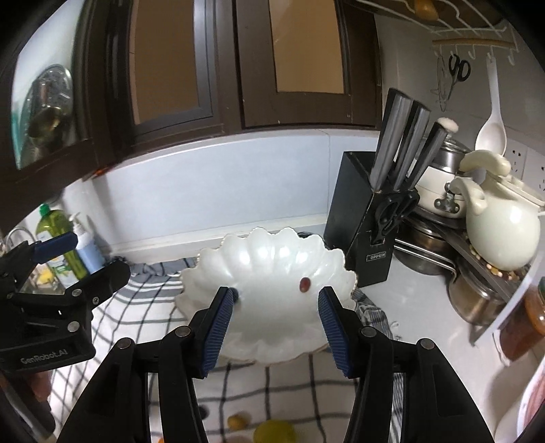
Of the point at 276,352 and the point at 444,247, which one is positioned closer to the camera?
the point at 276,352

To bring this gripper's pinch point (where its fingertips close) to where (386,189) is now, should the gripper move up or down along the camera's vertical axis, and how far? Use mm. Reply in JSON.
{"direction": "up", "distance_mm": 97}

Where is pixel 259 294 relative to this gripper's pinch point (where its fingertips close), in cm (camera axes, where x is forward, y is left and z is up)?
(23.6, 3.0, -7.1)

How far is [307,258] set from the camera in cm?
39.7

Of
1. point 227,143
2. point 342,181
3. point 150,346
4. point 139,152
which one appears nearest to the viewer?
point 150,346

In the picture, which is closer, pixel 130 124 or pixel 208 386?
pixel 208 386

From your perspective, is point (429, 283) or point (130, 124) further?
point (130, 124)

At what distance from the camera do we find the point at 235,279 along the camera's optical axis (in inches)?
15.59

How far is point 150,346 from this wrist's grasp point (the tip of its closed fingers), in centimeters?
8.3

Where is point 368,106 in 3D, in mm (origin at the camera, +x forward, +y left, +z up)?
(421, -234, 324)

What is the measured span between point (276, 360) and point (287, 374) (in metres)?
0.07

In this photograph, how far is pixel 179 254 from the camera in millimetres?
463

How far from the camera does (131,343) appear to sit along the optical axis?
0.06 m

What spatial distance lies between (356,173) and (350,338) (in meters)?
0.26

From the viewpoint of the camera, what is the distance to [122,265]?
0.363 ft

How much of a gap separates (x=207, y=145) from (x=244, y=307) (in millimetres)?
313

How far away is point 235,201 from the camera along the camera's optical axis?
1.453ft

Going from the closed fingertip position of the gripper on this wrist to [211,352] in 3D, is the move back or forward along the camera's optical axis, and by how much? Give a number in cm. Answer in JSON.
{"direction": "back", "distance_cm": 5.5}

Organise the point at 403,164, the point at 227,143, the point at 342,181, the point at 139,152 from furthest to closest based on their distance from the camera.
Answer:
1. the point at 139,152
2. the point at 227,143
3. the point at 342,181
4. the point at 403,164

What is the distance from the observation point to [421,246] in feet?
1.11

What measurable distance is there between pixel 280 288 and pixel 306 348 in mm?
157

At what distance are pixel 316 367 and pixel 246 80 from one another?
54.0 cm

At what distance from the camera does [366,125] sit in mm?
452

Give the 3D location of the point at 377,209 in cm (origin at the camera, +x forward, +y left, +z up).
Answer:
(25.3, -13.5, 3.4)

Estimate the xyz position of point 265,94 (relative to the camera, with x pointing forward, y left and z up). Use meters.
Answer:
(0.384, 0.023, 0.303)

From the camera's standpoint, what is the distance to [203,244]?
465 mm

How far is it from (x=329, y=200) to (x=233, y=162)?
0.23 metres
